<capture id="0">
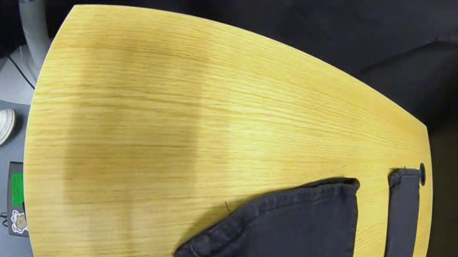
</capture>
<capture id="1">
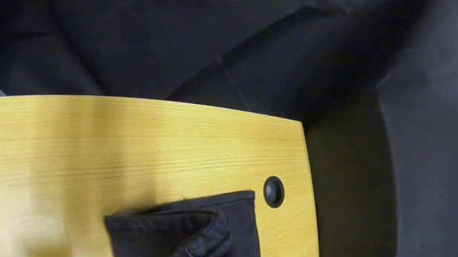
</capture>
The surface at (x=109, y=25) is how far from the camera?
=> 54cm
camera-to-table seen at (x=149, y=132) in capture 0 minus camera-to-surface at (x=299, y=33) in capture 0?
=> -52cm
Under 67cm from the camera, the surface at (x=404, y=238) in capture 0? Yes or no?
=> yes
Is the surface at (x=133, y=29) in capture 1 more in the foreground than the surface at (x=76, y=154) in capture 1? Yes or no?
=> no
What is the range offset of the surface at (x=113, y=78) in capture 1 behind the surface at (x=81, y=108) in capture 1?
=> 45cm
